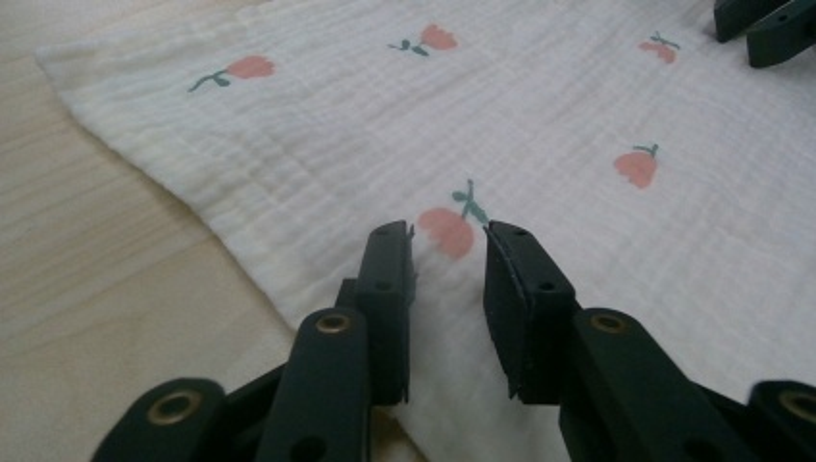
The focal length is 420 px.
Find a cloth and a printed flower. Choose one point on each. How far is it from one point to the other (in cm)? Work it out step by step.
Cloth: pixel (330, 118), depth ~ 14.5 cm
Printed flower: pixel (636, 164), depth ~ 15.2 cm
Offset across the image ~ 11.2 cm
Depth offset = 15.2 - 14.5 = 0.7 cm
Straight-line distance = sqrt(offset across the image**2 + depth offset**2) = sqrt(11.2**2 + 0.7**2) = 11.2 cm
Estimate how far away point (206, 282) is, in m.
0.11
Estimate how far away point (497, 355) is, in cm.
9.1
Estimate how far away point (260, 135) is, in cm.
13.5
